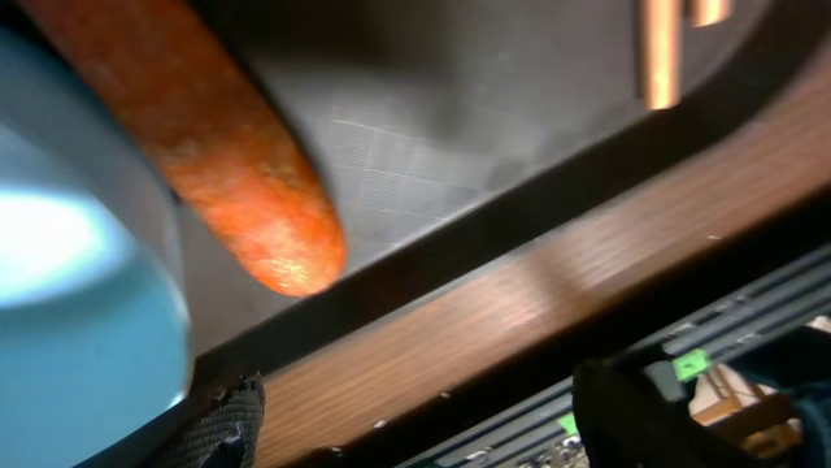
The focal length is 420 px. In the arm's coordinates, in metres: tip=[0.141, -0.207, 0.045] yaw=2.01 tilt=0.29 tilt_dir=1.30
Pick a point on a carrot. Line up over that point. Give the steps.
Carrot: pixel (146, 53)
Going straight down, the gripper lands at: (378, 238)
Gap right in the picture: about -0.041 m
Gap up in the picture: about 0.066 m
Picture right, in the arm's axes = (cos(yaw), sin(yaw)) = (cos(2.01), sin(2.01)) = (-0.425, 0.905)
Picture up, in the arm's axes = (-sin(yaw), cos(yaw)) = (-0.905, -0.425)
Move = gap right * picture right + gap up * picture up = -0.041 * (-0.425, 0.905) + 0.066 * (-0.905, -0.425) = (-0.042, -0.065) m
New position = tip + move = (0.141, -0.207) + (-0.042, -0.065) = (0.099, -0.272) m
Distance to move = sqrt((-0.042)^2 + (-0.065)^2) = 0.077 m
Lined up before the move (within 0.02 m)? 0.077 >= 0.02, so no
